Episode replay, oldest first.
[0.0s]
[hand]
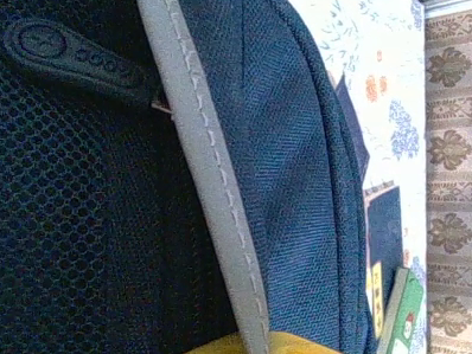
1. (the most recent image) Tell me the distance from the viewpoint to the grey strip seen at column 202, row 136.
about 8.7 centimeters
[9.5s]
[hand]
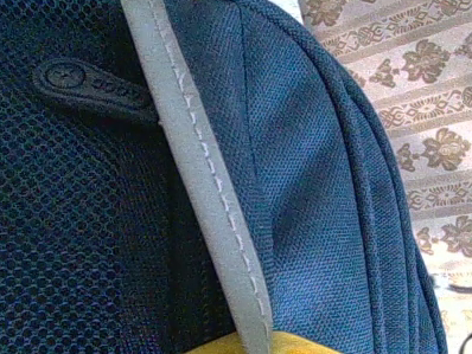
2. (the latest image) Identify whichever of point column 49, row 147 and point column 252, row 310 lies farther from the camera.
point column 49, row 147
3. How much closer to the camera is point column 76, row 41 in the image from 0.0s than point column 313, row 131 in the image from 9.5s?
2.1 centimeters
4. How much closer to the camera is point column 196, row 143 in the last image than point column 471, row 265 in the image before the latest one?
65.2 centimeters
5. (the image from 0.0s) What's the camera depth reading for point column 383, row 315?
about 56.3 centimeters
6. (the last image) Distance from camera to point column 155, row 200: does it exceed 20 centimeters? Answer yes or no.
no
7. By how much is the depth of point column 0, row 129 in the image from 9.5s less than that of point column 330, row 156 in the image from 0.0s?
3.3 centimeters
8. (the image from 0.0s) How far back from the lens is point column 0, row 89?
about 10.4 centimeters
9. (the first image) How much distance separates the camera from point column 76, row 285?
about 10.6 centimeters
